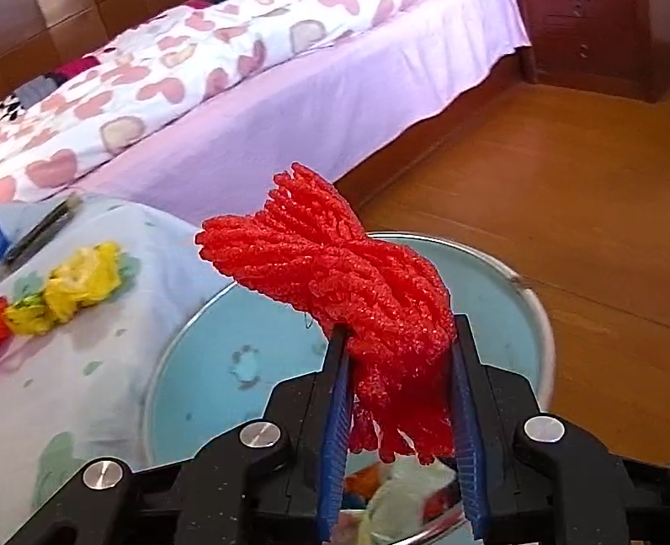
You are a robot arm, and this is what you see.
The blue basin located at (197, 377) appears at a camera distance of 32.5 centimeters.
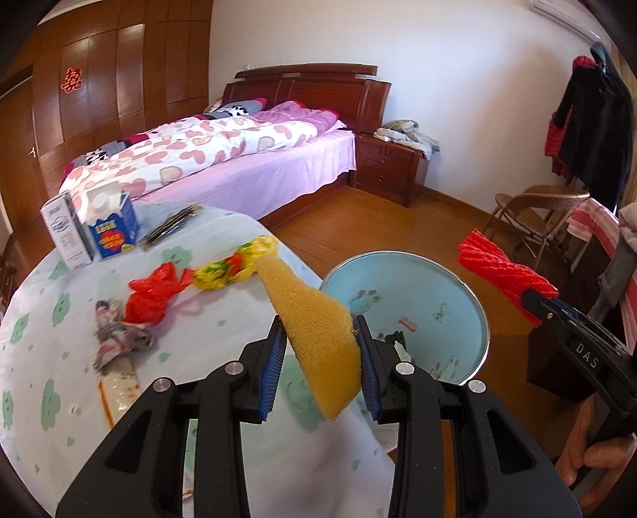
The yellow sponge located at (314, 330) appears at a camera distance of 10.0 centimeters.
